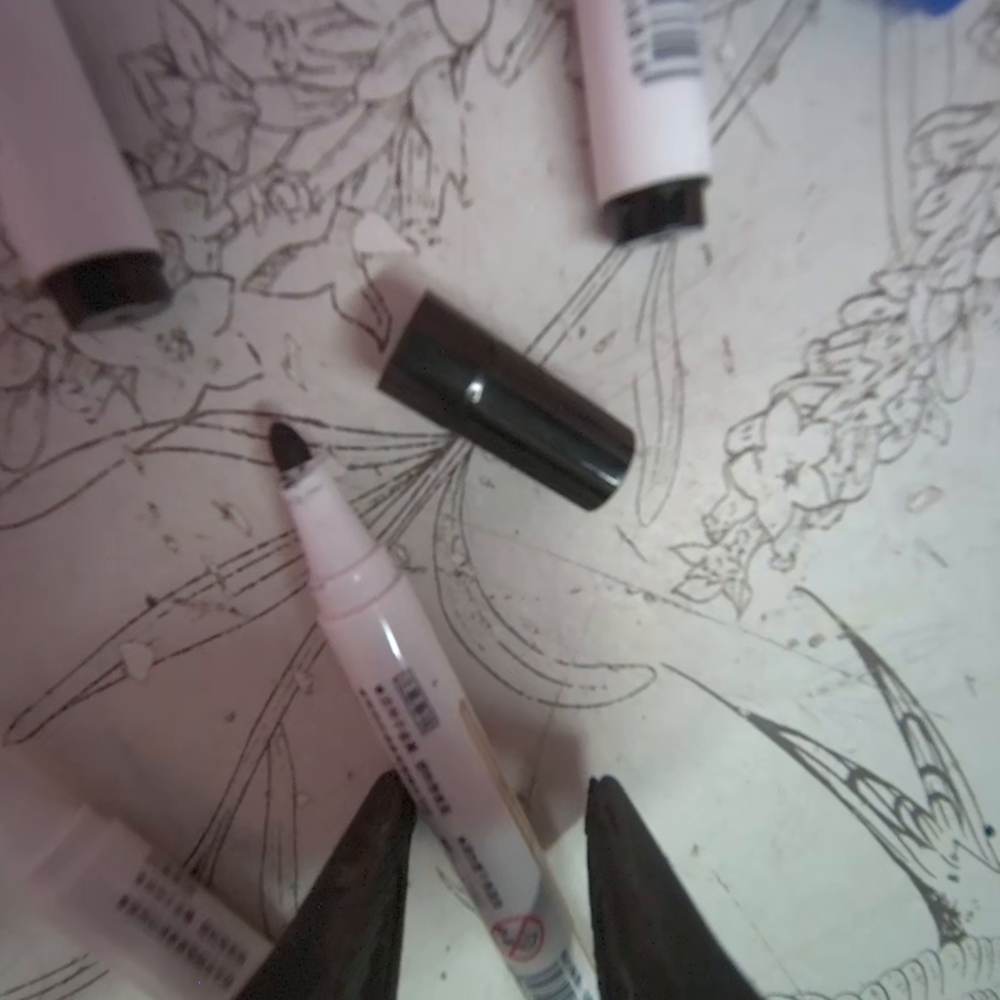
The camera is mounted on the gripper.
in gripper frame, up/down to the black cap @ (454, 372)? up: 6.8 cm
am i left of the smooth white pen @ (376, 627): no
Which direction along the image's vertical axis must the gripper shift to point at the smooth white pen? up
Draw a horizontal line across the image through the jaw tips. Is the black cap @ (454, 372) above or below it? above
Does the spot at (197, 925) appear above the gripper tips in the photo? no
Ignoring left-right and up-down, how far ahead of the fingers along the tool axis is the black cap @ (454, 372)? approx. 0.7 cm
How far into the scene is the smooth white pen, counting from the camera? approx. 7.7 cm
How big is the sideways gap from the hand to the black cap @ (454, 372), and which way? left: 0.6 cm
